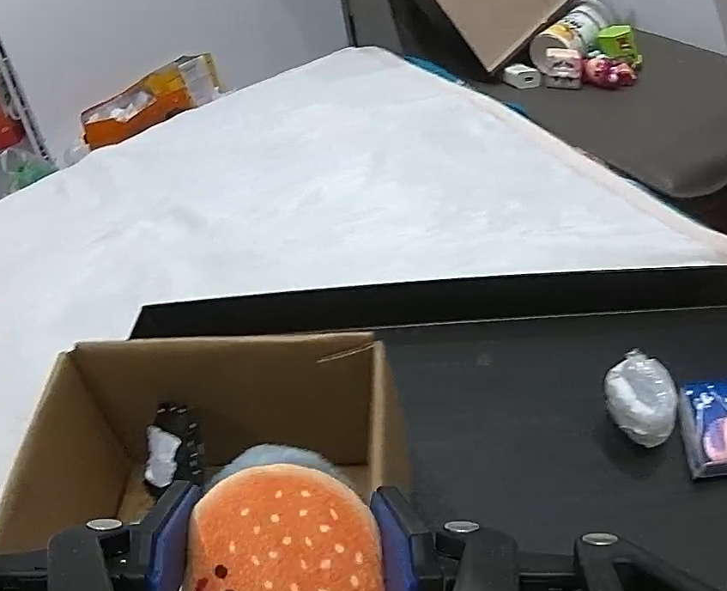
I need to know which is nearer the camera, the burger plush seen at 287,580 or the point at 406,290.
burger plush seen at 287,580
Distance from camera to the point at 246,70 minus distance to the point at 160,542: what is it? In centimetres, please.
156.0
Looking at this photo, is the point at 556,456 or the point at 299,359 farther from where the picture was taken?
point at 556,456
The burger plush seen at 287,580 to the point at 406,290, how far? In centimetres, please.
29.3
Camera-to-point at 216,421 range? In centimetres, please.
30.7
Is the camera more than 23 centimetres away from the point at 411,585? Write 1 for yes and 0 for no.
0
